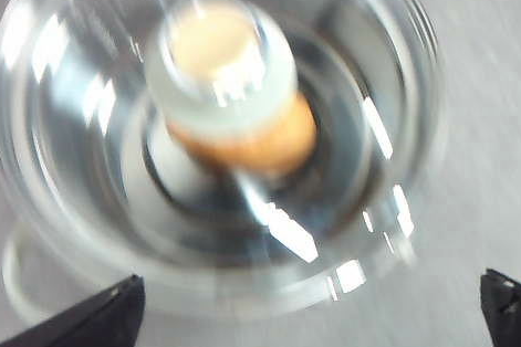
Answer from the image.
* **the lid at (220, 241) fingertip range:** 232 millimetres.
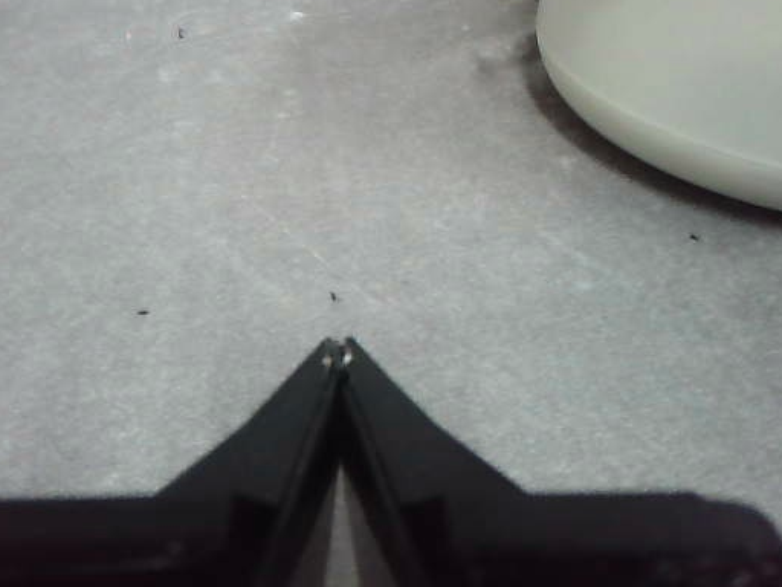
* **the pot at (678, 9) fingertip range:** 198 millimetres.
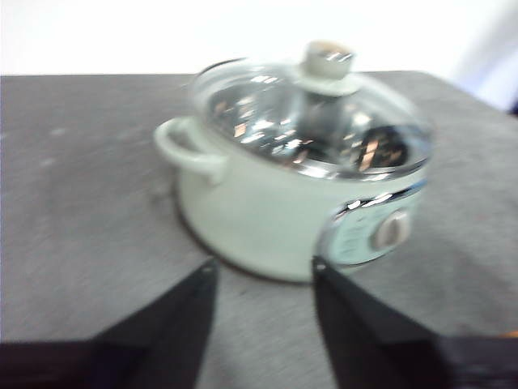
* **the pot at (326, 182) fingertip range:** 153 millimetres.
